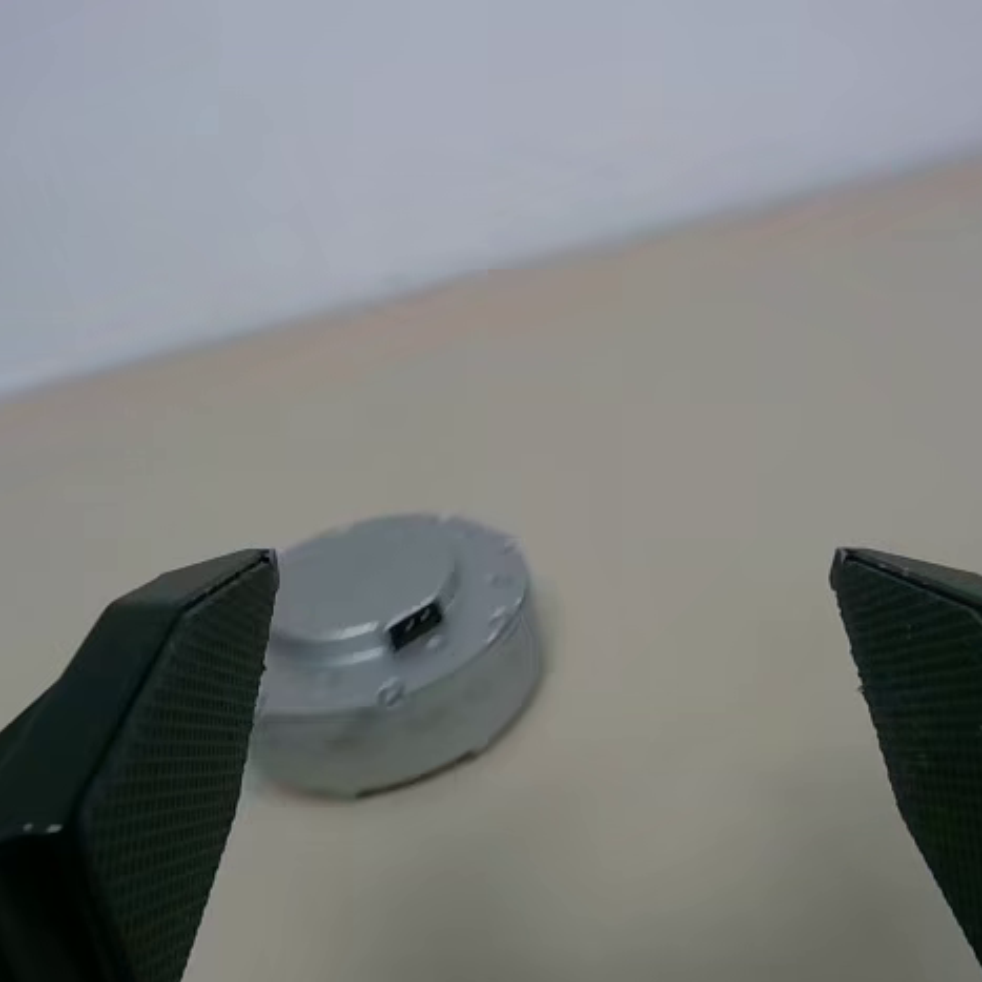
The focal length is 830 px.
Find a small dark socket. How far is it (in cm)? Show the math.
Position in the image: (425, 619)
Opposite edges: (390, 640), (440, 609)
Apparent span = sqrt((440 - 390)^2 + (640 - 609)^2) = 59 px
Real span ≈ 1.4 cm
Distance = focal length * real span / apparent span = 830 * 1.4 / 59 = 19.7 cm
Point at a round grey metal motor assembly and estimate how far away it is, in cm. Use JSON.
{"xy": [406, 661], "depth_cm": 18.6}
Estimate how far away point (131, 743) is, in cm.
6.2
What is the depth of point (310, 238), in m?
0.545
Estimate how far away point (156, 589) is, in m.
0.080
